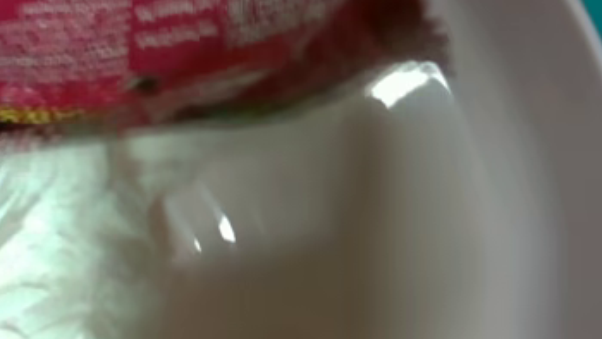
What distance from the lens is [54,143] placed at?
10.2 centimetres

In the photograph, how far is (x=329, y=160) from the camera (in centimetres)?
10.7

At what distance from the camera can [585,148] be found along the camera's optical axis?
97mm

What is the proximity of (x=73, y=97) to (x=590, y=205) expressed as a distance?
0.288 feet

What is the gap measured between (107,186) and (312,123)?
0.136 feet

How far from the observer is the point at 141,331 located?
0.106 m

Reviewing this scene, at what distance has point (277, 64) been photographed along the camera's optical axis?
9.6 centimetres

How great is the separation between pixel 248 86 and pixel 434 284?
50 millimetres

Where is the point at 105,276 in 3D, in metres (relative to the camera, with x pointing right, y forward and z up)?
(-0.039, 0.106, -0.021)

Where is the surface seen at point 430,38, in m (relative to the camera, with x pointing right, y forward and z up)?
(0.022, 0.102, 0.022)

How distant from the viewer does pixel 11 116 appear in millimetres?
93

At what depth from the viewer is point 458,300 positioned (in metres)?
0.106

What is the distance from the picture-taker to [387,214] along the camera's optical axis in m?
0.108

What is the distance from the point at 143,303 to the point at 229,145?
0.036m

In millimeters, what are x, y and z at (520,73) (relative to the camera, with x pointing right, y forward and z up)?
(36, 100, 16)

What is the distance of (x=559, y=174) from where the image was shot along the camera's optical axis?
10.0 cm

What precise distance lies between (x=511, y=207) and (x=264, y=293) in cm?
4.8

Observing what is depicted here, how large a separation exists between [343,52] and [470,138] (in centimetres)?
2.9
